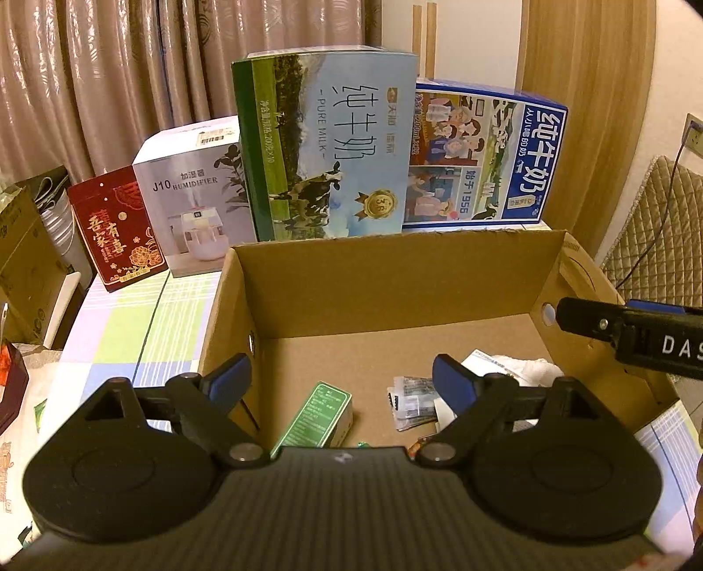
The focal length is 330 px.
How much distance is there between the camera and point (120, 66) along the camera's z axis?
33.12 inches

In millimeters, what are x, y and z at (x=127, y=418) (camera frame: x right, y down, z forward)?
(-55, 35, 64)

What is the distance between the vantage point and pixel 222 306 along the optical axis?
221mm

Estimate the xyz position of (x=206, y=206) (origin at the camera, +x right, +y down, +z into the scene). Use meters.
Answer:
(-0.169, -0.090, 0.370)

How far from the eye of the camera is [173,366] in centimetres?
32.4

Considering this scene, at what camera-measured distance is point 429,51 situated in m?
0.697

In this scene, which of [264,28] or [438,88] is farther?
[264,28]

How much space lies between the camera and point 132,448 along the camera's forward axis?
0.171ft

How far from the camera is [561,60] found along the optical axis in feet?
1.365

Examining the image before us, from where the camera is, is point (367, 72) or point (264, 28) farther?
point (264, 28)

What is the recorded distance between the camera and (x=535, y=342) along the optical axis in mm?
340

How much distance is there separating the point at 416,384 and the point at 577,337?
18.0 centimetres

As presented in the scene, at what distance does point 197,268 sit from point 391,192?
0.286m

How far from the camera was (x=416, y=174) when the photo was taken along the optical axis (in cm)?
44.9

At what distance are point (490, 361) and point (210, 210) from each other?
0.353 meters

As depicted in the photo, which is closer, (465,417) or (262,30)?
(465,417)

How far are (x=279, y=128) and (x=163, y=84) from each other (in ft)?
3.390
